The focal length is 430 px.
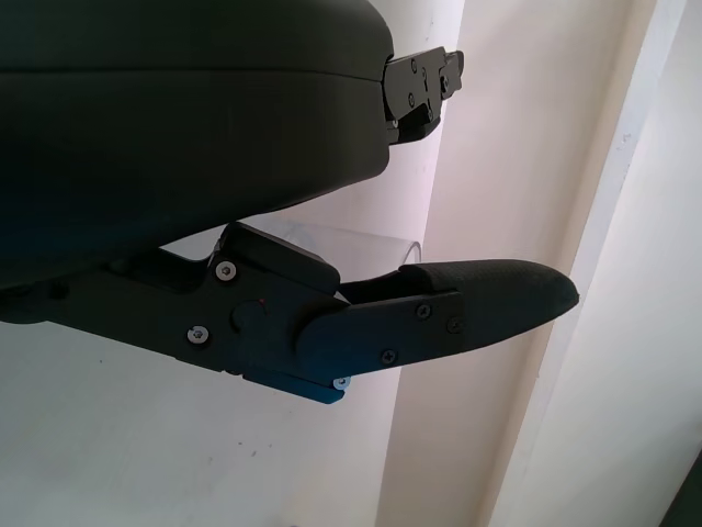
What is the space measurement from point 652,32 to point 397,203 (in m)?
0.340

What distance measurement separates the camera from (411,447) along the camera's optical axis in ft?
2.648

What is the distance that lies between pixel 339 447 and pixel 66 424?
0.330 metres

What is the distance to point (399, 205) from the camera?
0.441 m

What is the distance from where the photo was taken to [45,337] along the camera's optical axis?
13.6 cm

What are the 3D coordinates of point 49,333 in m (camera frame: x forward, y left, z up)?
(0.137, 0.097, -0.023)

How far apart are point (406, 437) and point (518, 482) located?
0.202 meters

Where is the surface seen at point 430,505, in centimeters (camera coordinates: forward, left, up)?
(84.7, -16.0, -48.4)

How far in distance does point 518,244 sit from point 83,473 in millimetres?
615

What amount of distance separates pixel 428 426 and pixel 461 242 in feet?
1.152

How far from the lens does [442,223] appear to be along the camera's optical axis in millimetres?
673

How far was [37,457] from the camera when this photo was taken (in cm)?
14.4

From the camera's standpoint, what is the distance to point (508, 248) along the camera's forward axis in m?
0.657

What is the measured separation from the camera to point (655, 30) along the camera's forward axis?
0.462m

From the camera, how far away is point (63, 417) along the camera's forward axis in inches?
5.84

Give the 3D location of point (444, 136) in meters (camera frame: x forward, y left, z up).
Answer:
(0.636, -0.140, 0.184)

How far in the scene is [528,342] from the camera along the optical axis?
0.692 metres

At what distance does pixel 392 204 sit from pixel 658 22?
357 mm
